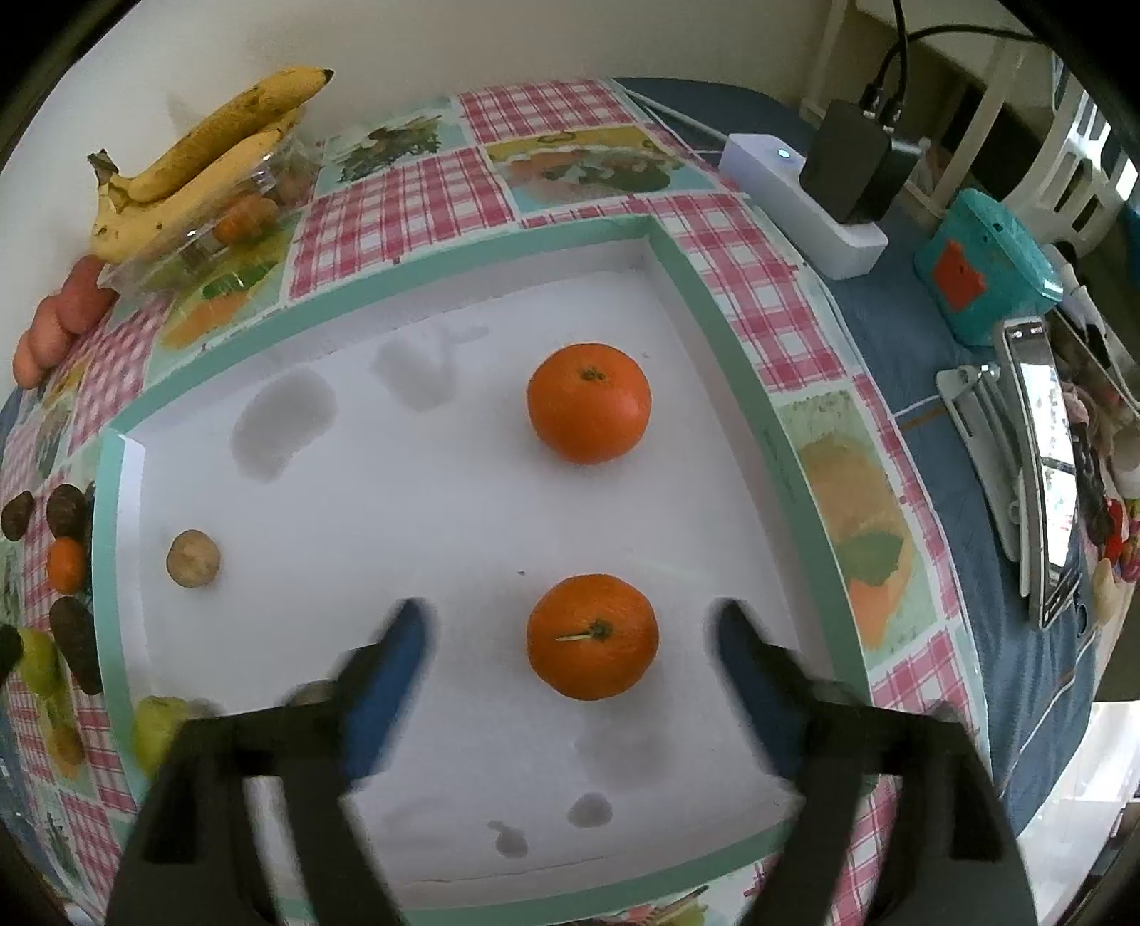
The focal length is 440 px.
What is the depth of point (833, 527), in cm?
14.7
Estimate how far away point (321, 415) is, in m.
0.158
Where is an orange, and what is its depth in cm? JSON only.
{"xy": [591, 631], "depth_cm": 10.7}
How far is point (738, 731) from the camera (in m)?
0.124
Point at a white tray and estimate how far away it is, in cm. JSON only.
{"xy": [429, 490], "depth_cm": 14.8}
